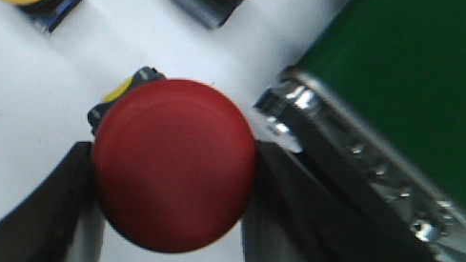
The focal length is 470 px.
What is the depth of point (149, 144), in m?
0.102
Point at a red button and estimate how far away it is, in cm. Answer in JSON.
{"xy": [173, 149], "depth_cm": 10.2}
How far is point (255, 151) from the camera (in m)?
0.107
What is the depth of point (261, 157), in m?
0.103
